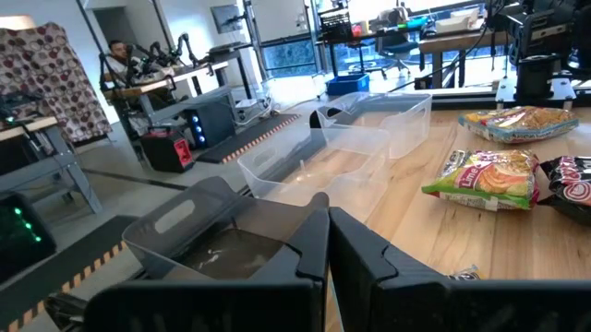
(1) The dark packet at (567, 170): nearer than 230 millimetres to the end effector's fingertips?
Solution: No
